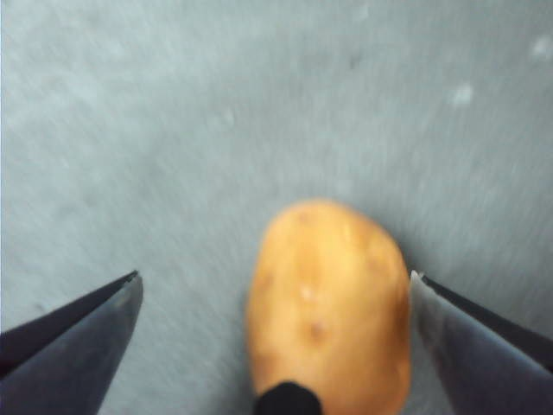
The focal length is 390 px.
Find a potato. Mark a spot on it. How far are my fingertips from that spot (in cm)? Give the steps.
Where the fingertips would meet: at (286, 299), depth: about 12.3 cm
Potato: at (327, 313), depth: about 12.7 cm
Ahead = object depth - fingertip depth = 12.7 - 12.3 = 0.4 cm
Right of the fingertips: about 1.3 cm
Down from the fingertips: about 0.5 cm
Straight-line distance = sqrt(ahead^2 + right^2 + down^2) = sqrt(0.4^2 + 1.3^2 + 0.5^2) = 1.4 cm
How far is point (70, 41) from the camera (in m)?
0.34
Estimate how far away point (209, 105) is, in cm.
27.0
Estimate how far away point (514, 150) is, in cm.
21.9
